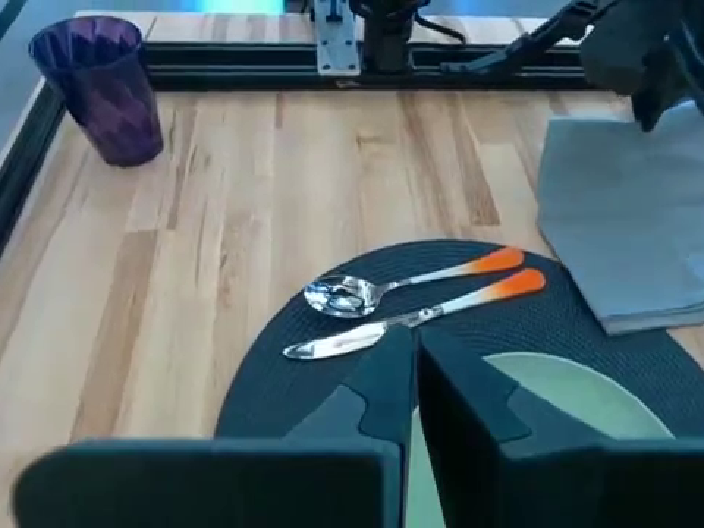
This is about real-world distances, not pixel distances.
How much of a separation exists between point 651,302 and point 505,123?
252mm

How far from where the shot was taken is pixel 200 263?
0.405 m

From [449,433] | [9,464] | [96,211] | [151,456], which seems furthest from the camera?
[96,211]

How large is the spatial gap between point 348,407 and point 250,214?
389 mm

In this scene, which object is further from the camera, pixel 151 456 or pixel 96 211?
pixel 96 211

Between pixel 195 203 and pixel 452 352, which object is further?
pixel 195 203

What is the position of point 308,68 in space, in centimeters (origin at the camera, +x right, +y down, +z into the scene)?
(-4.9, -22.6, 55.1)

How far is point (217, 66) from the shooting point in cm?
54.7

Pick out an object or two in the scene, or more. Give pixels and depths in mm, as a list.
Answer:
- purple cup (99, 85): 398 mm
- spoon (409, 279): 408 mm
- green plate (571, 395): 339 mm
- dark placemat (272, 385): 346 mm
- grey napkin (651, 220): 461 mm
- desk (272, 192): 455 mm

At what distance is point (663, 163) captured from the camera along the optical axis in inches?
17.41

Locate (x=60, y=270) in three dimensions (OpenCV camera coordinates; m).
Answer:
(-0.237, 0.005, 0.397)

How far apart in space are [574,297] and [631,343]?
2.31 inches

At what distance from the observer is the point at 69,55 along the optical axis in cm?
42.6

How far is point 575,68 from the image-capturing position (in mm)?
586

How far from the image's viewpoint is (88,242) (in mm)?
414

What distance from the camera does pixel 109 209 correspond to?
43.6cm

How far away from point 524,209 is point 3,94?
5.789 feet

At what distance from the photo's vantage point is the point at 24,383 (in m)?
0.343
